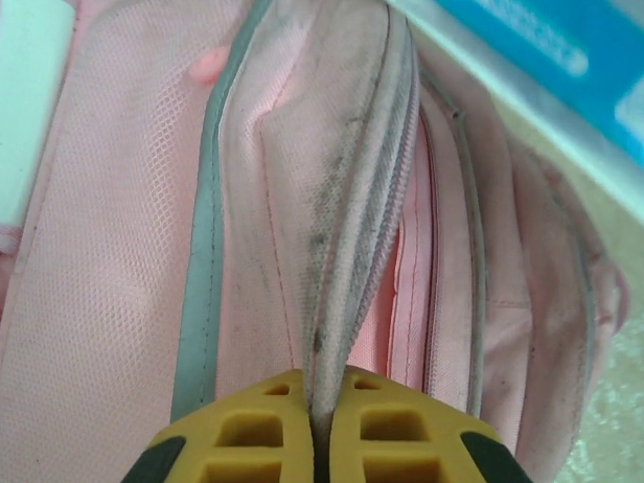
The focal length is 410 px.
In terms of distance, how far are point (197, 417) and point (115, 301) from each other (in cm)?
9.1

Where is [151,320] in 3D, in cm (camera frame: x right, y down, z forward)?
(-6.1, 2.8, 14.5)

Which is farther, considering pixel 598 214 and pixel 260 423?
pixel 598 214

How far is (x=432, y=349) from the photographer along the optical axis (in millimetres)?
150

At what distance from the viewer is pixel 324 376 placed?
0.236ft

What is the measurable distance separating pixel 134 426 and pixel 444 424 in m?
0.116

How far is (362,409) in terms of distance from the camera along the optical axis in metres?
0.072

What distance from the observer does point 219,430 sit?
0.066 meters

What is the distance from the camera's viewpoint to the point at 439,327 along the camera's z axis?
15.1 cm

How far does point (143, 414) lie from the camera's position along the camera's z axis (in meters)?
0.139

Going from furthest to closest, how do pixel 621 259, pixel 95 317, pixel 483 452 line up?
pixel 621 259, pixel 95 317, pixel 483 452

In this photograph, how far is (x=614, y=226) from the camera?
0.805 ft

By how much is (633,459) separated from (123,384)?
248 millimetres

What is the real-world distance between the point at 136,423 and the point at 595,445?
22.3cm

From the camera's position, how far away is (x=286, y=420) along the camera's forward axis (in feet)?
0.227

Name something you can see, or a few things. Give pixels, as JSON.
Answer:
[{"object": "packet", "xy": [550, 50]}, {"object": "student bag", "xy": [121, 249]}]

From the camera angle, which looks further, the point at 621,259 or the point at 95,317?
the point at 621,259

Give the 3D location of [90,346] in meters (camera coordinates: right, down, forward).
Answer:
(-0.081, 0.037, 0.140)
